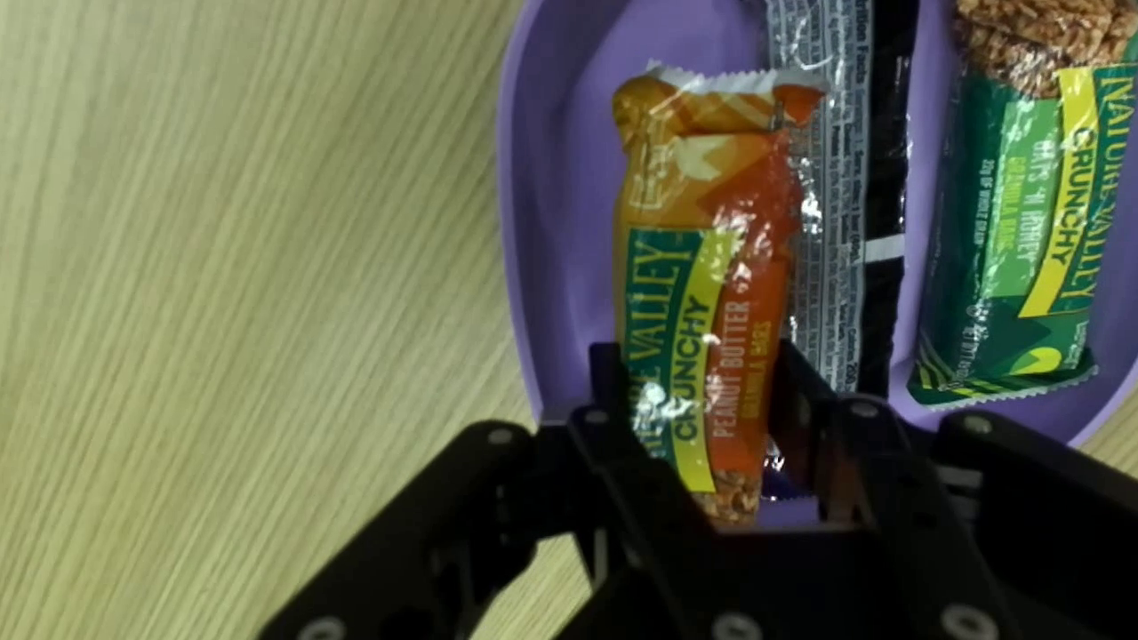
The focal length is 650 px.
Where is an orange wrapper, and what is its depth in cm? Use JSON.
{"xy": [707, 284], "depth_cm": 14.3}
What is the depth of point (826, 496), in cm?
12.6
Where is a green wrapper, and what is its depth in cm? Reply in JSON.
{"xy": [1019, 232], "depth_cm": 17.6}
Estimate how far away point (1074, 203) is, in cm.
17.3
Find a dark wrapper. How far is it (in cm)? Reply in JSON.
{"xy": [838, 204], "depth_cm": 17.1}
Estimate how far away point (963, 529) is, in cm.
8.5
